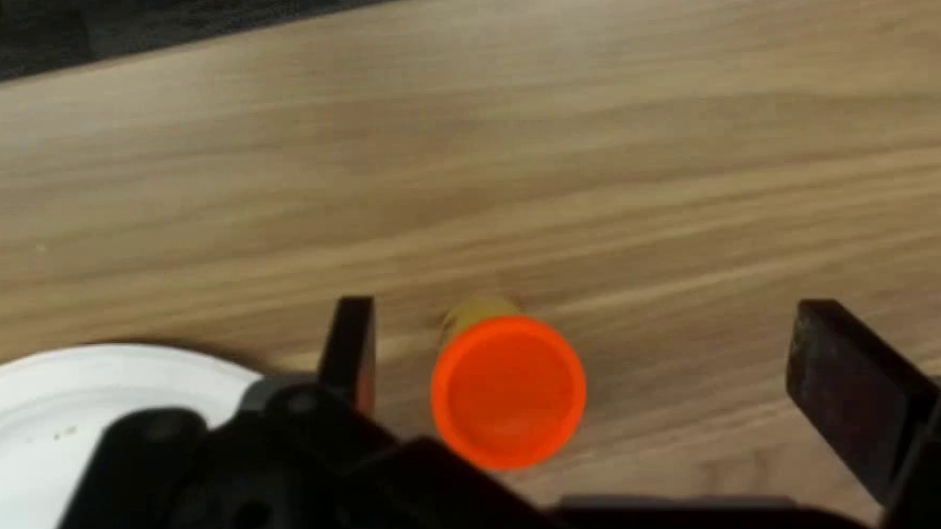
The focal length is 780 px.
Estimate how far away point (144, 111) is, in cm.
28.1
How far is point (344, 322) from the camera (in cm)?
14.3
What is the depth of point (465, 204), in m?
0.298
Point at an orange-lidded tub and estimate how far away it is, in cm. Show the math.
Position in the image: (510, 392)
Endpoints: (434, 370), (585, 405)
Apparent size = sqrt((585 - 434)^2 + (405 - 370)^2) = 155 px
Physical size: about 5.1 cm
Distance from the camera = focal length * physical size / apparent size = 780 * 5.1 / 155 = 25.7 cm
